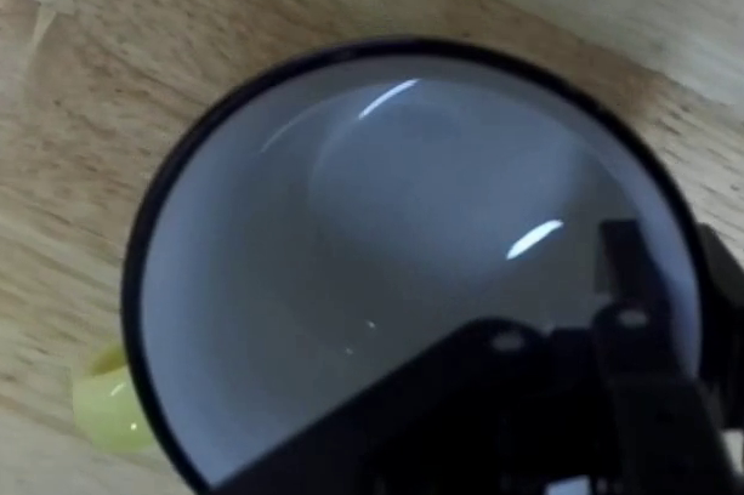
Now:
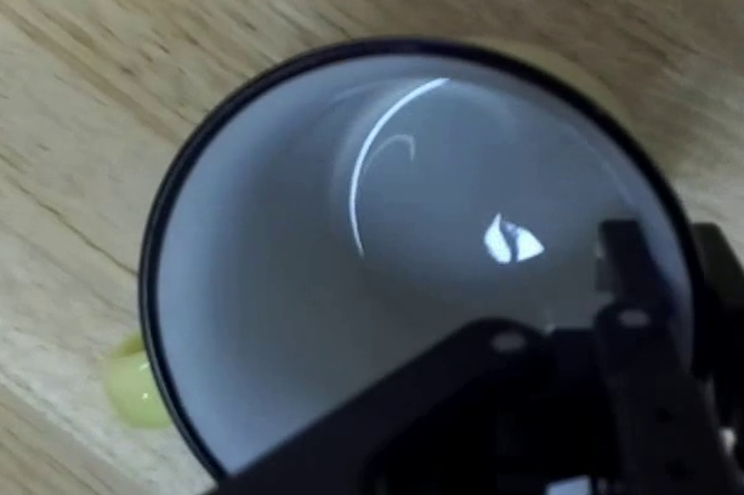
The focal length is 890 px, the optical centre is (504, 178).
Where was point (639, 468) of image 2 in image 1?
on the gripper
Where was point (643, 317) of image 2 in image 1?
on the gripper
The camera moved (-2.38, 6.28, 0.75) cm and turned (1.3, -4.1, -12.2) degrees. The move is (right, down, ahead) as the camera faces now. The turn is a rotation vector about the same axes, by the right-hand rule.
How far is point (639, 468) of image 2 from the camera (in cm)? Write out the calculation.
Same point in image 1: it moves with the camera, so can't triangulate
Depth by eye ≈ 8.8 cm
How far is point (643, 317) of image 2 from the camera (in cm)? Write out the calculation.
Same point in image 1: it moves with the camera, so can't triangulate
Depth by eye ≈ 12.7 cm
